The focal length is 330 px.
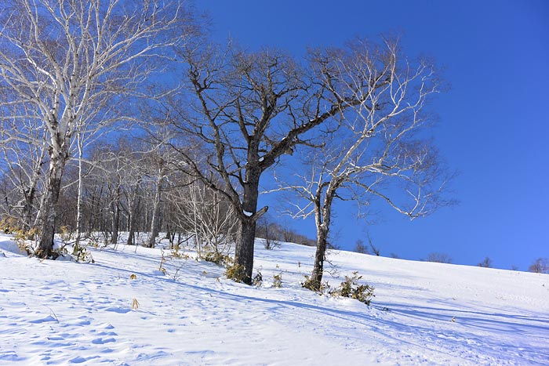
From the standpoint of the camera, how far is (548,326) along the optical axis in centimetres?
997

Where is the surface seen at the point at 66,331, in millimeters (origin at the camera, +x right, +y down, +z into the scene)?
(-1902, 1354, 3018)

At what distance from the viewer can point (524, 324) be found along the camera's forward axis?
9688 mm

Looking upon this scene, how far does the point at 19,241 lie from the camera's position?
816 centimetres

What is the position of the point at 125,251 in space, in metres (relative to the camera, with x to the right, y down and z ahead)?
(-6.18, 2.84, 13.73)

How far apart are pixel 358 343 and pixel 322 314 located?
1.79 metres

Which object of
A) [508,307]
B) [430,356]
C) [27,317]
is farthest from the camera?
[508,307]

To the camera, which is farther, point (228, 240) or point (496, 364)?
point (228, 240)

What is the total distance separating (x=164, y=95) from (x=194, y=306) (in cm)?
676

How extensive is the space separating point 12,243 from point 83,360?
7645mm

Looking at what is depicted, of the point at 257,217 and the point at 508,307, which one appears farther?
the point at 508,307

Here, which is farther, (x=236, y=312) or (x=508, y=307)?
(x=508, y=307)

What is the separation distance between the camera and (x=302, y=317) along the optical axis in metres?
5.38

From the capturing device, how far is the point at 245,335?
12.3ft

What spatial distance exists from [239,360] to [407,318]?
6.17 m

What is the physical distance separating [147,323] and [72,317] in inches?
29.5

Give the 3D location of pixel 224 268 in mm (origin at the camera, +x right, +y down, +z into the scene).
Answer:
(-1776, 3049, 11781)

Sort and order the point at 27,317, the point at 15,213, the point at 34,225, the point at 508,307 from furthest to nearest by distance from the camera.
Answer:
the point at 15,213, the point at 508,307, the point at 34,225, the point at 27,317

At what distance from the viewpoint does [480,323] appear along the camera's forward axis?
875 cm

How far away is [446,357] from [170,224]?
89.1 feet

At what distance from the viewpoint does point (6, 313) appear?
3271 mm

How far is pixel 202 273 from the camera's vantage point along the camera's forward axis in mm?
9578

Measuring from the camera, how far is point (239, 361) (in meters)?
2.92
